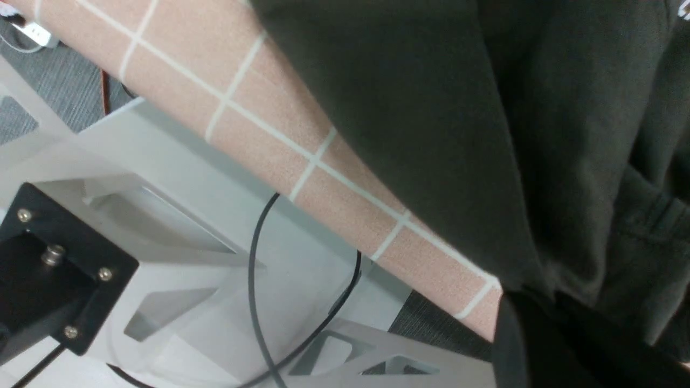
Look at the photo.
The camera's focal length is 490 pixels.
[request] Looking at this photo, is point (291, 117) farther from the camera than point (79, 206)? (Y/N)
[reply] N
[request] How far are point (289, 132) and point (79, 206) from each other, in cm? A rough figure will do.
[reply] about 13 centimeters
[request] Less than 55 centimeters between the lens and point (85, 252)? (Y/N)
[reply] Y
[request] Find the distance between point (394, 358) and the camera. Answer in cm. A rough figure will do.
[reply] about 36 centimeters
[request] Point (59, 199) or point (289, 359), farther from camera?
[reply] point (289, 359)
[request] What's the range from the camera to point (289, 132), in cm? A rough figure will do.
[reply] about 23 centimeters
[request] If you stretched a string from point (291, 117) straight to point (85, 252), how long would it be, in cm? A rough figure will do.
[reply] about 13 centimeters
